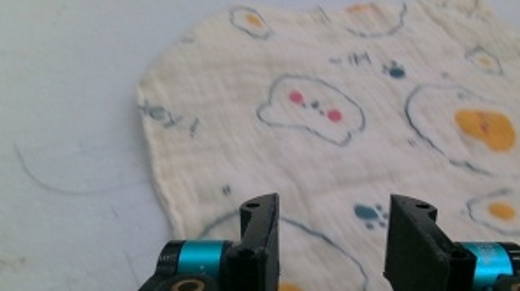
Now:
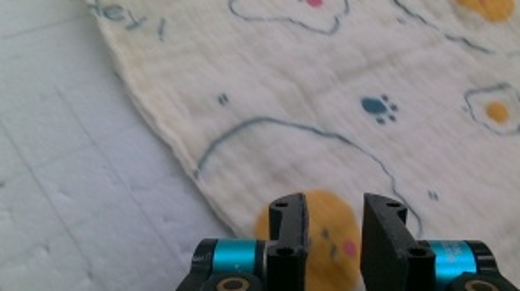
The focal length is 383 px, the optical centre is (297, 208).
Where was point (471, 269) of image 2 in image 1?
on the gripper
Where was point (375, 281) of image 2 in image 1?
on the gripper
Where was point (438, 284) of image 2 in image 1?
on the gripper
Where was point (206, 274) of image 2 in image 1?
on the gripper
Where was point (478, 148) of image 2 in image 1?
out of view
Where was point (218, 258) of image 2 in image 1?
on the gripper
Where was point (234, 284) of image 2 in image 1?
on the gripper
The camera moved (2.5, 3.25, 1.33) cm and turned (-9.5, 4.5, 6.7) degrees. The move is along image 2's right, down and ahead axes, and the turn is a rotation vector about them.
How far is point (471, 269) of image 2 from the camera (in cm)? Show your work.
Match in image 1: it moves with the camera, so can't triangulate
Depth by eye: about 7.7 cm
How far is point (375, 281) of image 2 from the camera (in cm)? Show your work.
Match in image 1: it moves with the camera, so can't triangulate
Depth by eye: about 8.7 cm
